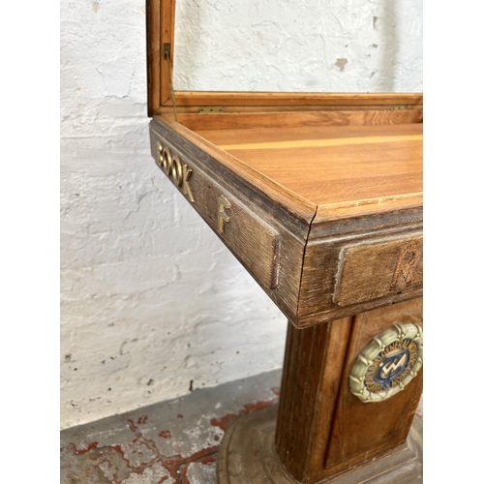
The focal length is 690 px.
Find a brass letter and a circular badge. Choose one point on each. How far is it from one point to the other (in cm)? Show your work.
Brass letter: pixel (223, 212), depth ≈ 87.0 cm
Circular badge: pixel (387, 363), depth ≈ 120.9 cm
Offset in the image plane ≈ 37.2 cm
Depth offset = 120.9 − 87.0 = 33.9 cm
Straight-line distance = √(offset in the image plane² + depth offset²) = √(37.2² + 33.9²) = 50.3 cm
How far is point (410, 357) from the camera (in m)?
1.242
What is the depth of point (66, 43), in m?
1.210
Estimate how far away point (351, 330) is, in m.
1.132
